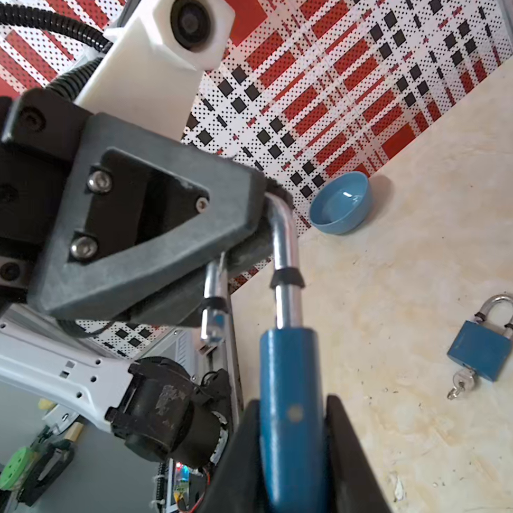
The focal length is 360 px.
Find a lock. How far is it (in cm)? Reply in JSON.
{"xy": [480, 349], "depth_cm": 33.1}
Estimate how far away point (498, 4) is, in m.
0.642
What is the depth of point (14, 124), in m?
0.113
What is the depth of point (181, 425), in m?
0.412
